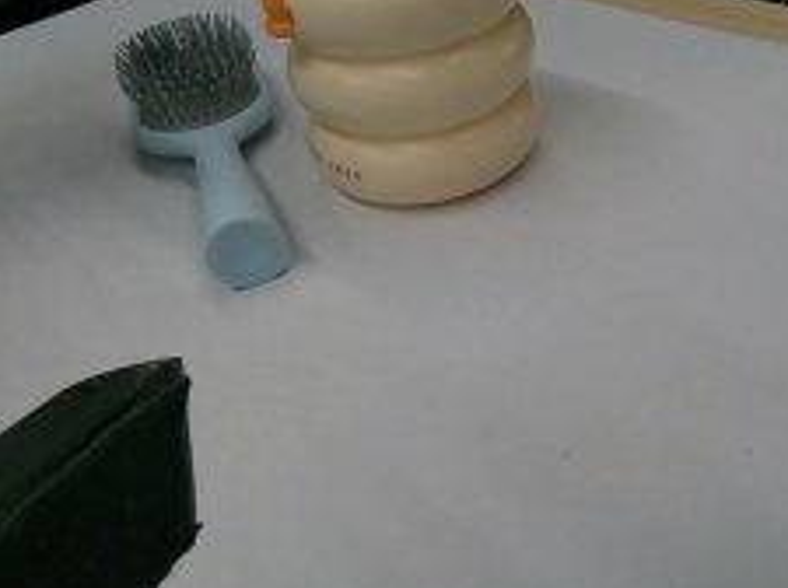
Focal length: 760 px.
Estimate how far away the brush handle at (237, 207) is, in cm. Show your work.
Actual size: about 2.7 cm
Endpoints: (204, 224), (263, 194)
Size in the image = sqrt((263 - 204)^2 + (224 - 194)^2) = 66 px
Depth = focal length * actual size / size in the image = 760 * 2.7 / 66 = 31.1 cm
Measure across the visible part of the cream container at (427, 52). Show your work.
Actual size: about 9.3 cm
Endpoints: (289, 62), (531, 46)
Size in the image = sqrt((531 - 289)^2 + (62 - 46)^2) = 243 px
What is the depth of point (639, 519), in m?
0.202
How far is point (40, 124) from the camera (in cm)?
43.1
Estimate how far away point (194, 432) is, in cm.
24.1
